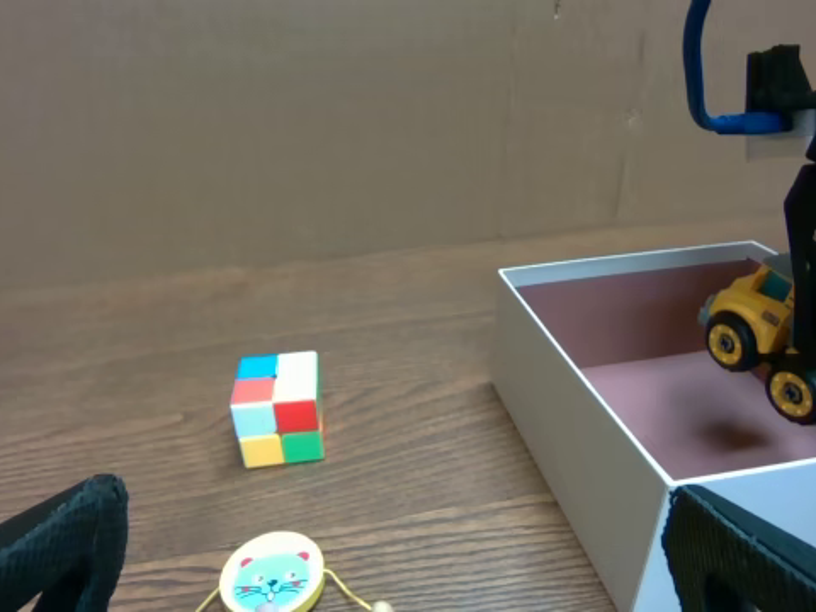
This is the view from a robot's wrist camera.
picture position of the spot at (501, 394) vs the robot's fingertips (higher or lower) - higher
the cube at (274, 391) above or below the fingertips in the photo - above
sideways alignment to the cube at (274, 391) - 7 cm left
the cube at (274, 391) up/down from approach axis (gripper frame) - 11 cm down
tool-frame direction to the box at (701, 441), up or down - down
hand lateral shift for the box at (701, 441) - 19 cm right
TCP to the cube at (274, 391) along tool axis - 20 cm
